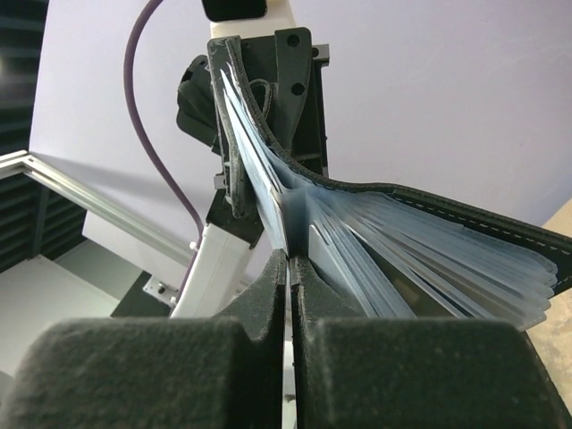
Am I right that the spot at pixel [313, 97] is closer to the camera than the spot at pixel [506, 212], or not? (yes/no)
yes
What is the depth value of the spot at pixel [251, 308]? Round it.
about 9 centimeters
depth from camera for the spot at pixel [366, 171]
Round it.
about 63 centimeters
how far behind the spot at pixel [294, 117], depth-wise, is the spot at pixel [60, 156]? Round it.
about 56 centimeters
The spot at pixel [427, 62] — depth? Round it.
about 53 centimeters
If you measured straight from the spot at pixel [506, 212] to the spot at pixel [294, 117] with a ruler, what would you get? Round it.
about 55 centimeters
